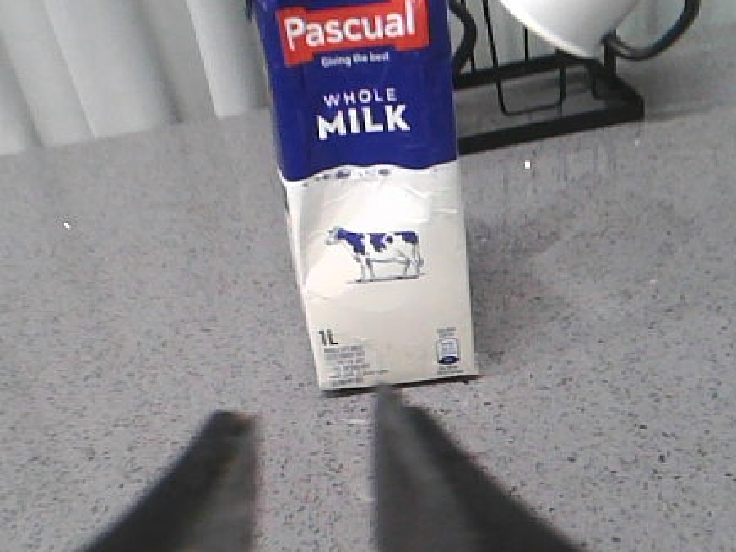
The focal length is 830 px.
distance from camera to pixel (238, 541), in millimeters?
99

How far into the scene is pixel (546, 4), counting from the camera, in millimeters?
520

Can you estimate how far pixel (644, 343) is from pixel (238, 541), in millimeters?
323

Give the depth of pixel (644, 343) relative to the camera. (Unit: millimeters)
390

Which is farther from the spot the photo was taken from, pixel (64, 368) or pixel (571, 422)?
pixel (64, 368)

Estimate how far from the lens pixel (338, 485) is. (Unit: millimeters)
344

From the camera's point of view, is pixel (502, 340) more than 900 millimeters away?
No.

